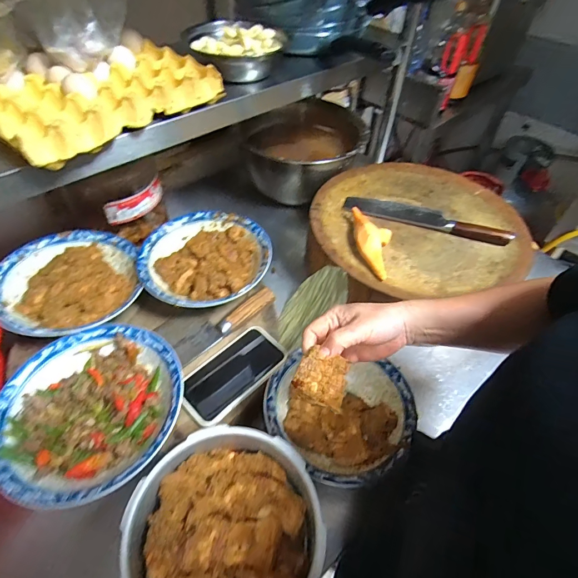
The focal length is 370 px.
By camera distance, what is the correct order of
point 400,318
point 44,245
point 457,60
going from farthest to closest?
point 457,60 → point 44,245 → point 400,318

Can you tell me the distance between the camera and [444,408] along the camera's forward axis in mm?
585

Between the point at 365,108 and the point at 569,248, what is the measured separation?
0.817 meters

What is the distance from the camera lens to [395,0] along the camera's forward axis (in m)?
0.656

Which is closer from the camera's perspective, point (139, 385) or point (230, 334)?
point (139, 385)

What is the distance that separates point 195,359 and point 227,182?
0.623 m

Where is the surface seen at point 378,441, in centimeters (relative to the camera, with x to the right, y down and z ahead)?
(12.5, 21.1, 50.9)

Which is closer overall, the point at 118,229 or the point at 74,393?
the point at 74,393

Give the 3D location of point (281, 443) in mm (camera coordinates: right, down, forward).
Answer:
(-9, 176, 417)

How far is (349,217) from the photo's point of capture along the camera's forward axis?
0.709m

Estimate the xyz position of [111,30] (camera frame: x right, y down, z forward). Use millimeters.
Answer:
(-258, -377, 533)

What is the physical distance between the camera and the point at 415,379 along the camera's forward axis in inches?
24.10

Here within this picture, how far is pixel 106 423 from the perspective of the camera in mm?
434

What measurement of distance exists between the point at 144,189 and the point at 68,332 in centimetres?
30.2

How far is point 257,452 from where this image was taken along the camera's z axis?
0.448 meters

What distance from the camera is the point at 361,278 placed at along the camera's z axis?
607mm

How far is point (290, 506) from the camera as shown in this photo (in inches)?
16.24

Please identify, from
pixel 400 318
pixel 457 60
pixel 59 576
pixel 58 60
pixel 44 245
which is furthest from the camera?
pixel 457 60

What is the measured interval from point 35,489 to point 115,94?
1.639 ft

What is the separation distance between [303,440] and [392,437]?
0.411 feet

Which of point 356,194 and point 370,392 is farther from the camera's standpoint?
point 356,194

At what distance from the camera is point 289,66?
0.729m

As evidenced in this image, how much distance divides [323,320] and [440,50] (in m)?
1.042
